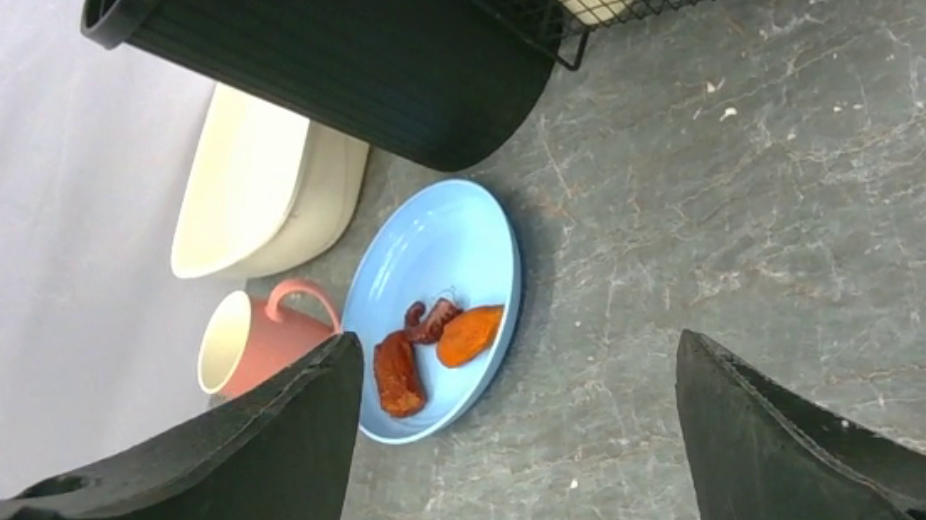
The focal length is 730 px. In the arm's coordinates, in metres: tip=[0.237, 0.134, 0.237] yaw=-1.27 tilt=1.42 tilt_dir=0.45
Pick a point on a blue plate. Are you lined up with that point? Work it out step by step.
Blue plate: at (441, 253)
Going straight down, the gripper lands at: (907, 489)
Offset right in the image ≈ -0.296 m
Offset up in the image ≈ 0.214 m
Image right, in the arm's axes = (cos(yaw), sin(yaw)) = (cos(-1.27), sin(-1.27)) = (0.296, -0.955)
Image up, in the arm's axes = (-sin(yaw), cos(yaw)) = (0.955, 0.296)
Move = offset right × image right + offset up × image up = -0.296 × (0.296, -0.955) + 0.214 × (0.955, 0.296) = (0.117, 0.346) m
New position = tip + move = (0.237, 0.134) + (0.117, 0.346) = (0.354, 0.480) m
Length of the move = √(0.117² + 0.346²) = 0.365 m
Lined up (within 0.02 m)? 0.365 ≥ 0.02, so no
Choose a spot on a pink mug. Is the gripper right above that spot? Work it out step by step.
Pink mug: at (263, 335)
Going straight down, the gripper lands at: (907, 489)
Offset right in the image ≈ -0.400 m
Offset up in the image ≈ 0.150 m
Image right, in the arm's axes = (cos(yaw), sin(yaw)) = (cos(-1.27), sin(-1.27)) = (0.296, -0.955)
Image up, in the arm's axes = (-sin(yaw), cos(yaw)) = (0.955, 0.296)
Move = offset right × image right + offset up × image up = -0.400 × (0.296, -0.955) + 0.150 × (0.955, 0.296) = (0.025, 0.426) m
New position = tip + move = (0.237, 0.134) + (0.025, 0.426) = (0.262, 0.560) m
Length of the move = √(0.025² + 0.426²) = 0.427 m
Lined up (within 0.02 m)? 0.427 ≥ 0.02, so no
